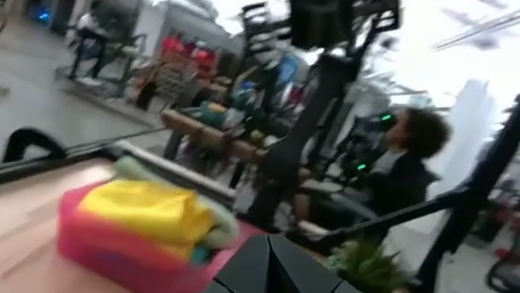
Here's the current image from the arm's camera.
| longest extent of the yellow towel | 141 millimeters |
